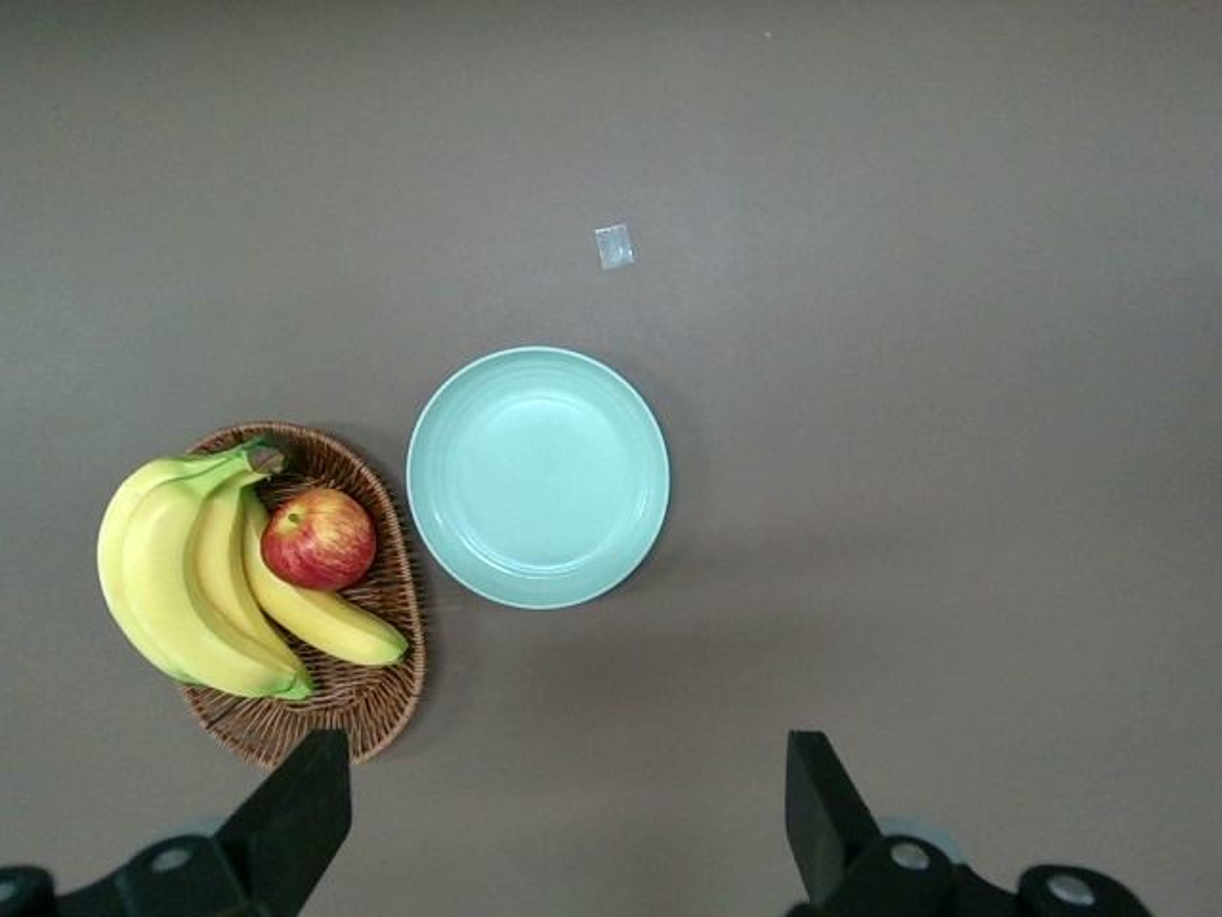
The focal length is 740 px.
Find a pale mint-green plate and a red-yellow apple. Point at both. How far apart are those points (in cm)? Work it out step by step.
Pale mint-green plate: pixel (537, 453), depth ≈ 56.8 cm
Red-yellow apple: pixel (319, 539), depth ≈ 51.8 cm
Difference across the image ≈ 16.0 cm
Depth difference = 56.8 − 51.8 = 5.0 cm
Total distance = √(difference across the image² + depth difference²) = √(16.0² + 5.0²) = 16.8 cm
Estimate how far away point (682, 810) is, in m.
0.60
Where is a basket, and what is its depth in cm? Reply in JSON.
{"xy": [367, 702], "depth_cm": 59.1}
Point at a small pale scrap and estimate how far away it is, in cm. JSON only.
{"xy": [613, 239], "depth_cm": 55.3}
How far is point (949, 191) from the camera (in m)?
0.54
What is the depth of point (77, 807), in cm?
63.4
